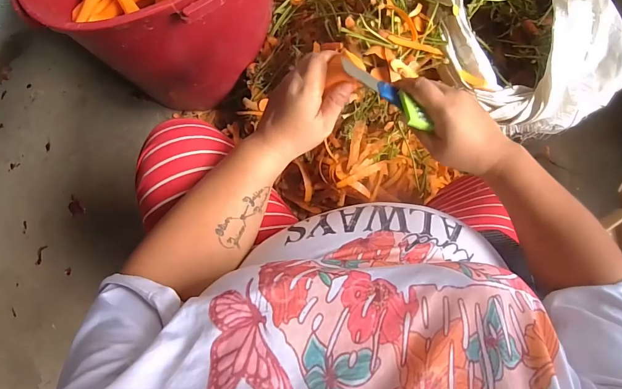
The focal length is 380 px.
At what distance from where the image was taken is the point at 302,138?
0.411m

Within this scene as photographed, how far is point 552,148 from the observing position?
39.05 inches

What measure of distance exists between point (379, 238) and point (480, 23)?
0.561 meters

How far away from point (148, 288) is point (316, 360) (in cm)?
16.4

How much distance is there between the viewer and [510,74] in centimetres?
66.1

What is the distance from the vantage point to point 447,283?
10.09 inches

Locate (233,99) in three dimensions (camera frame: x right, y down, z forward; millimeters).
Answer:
(-183, -223, 865)

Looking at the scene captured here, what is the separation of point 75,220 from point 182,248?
737 mm

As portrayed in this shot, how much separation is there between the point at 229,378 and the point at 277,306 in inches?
2.44

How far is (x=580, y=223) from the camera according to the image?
12.07 inches

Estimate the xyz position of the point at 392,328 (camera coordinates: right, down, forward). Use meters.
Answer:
(0.054, 0.089, 0.238)

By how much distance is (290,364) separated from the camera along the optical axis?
0.734ft

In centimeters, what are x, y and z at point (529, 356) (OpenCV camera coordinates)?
(13.8, 10.3, 19.6)

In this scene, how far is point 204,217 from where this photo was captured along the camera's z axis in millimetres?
372

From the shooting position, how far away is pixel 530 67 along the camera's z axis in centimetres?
62.7

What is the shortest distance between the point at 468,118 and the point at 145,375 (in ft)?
1.187

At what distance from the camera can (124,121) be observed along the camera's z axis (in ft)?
3.096

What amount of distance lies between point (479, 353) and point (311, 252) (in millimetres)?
185
